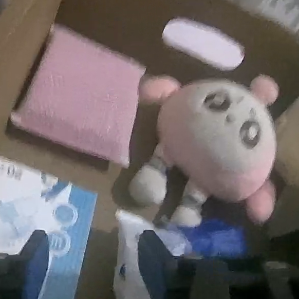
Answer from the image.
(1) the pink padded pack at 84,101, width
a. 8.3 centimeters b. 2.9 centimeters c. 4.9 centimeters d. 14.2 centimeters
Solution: a. 8.3 centimeters
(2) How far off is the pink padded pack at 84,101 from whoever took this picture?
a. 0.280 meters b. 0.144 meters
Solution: a. 0.280 meters
